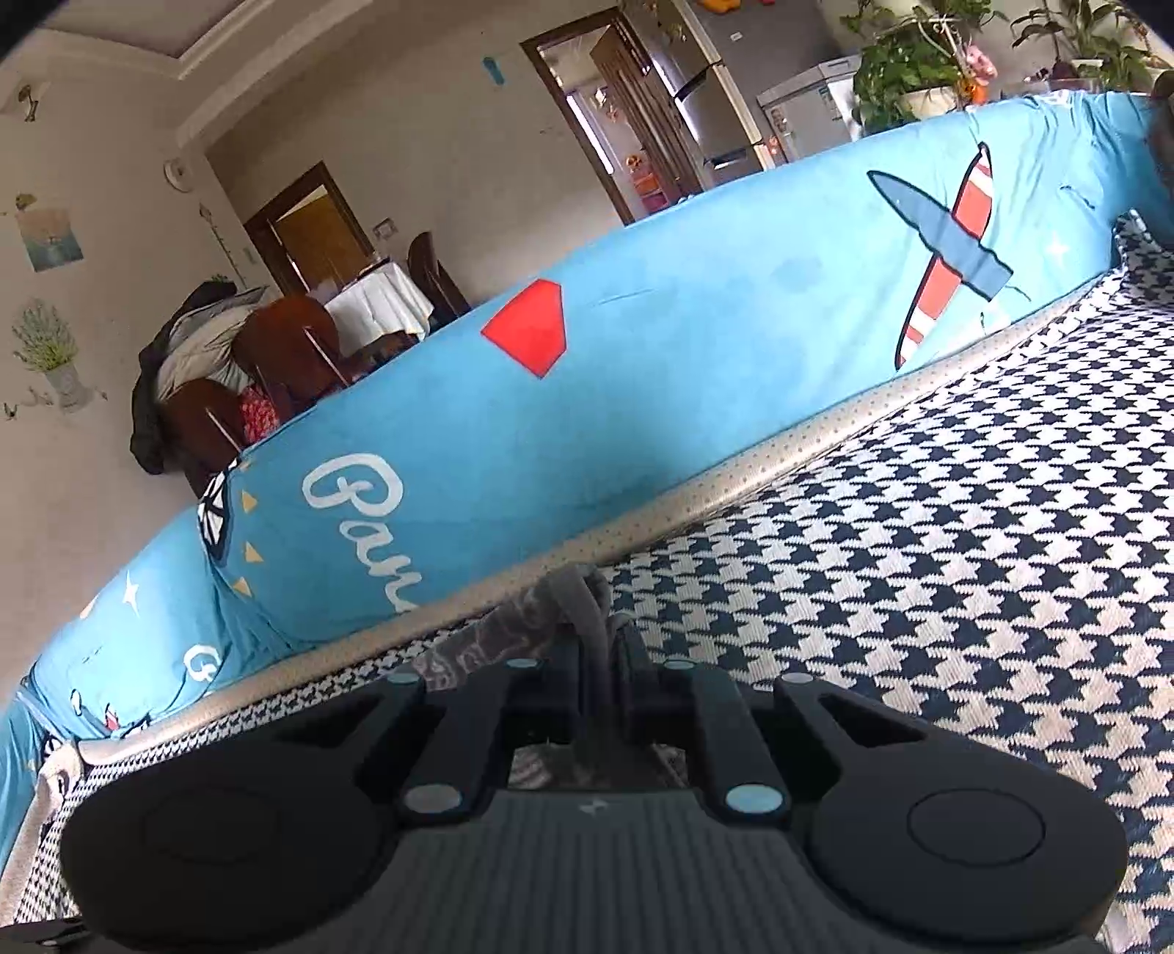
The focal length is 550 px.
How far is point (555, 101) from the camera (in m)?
3.09
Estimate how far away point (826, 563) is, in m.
0.25
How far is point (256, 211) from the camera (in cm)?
317.4
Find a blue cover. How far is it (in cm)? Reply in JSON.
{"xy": [715, 323], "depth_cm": 32.5}
